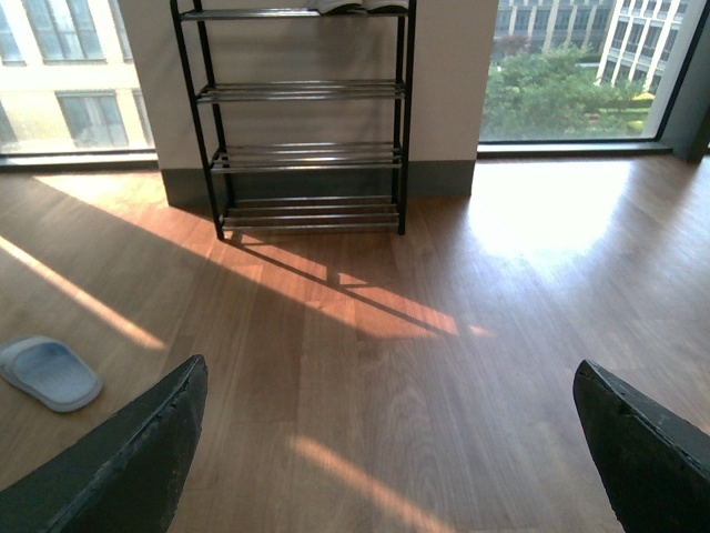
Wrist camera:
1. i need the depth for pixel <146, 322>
2.9 feet
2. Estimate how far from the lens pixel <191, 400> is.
0.3 feet
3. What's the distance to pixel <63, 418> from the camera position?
2.3 feet
